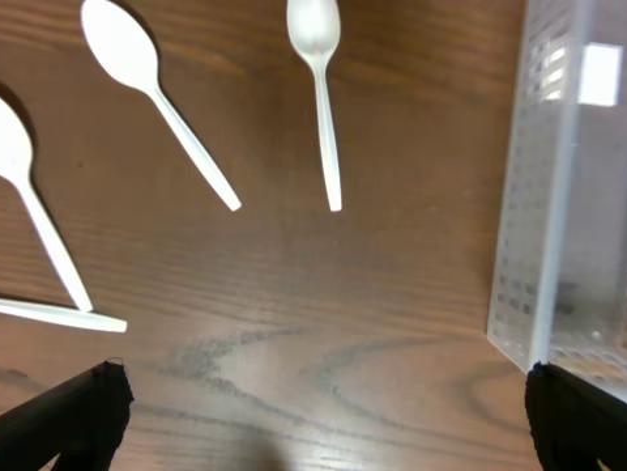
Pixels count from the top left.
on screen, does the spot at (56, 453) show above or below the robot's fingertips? The spot at (56, 453) appears below the robot's fingertips in the 2D image.
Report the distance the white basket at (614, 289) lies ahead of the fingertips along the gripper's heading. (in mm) Around 207 mm forward.
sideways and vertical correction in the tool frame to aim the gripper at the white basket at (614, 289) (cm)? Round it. Shift 23 cm right and 11 cm down.
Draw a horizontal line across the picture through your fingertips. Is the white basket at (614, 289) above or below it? In the picture, the white basket at (614, 289) is above the fingertips.
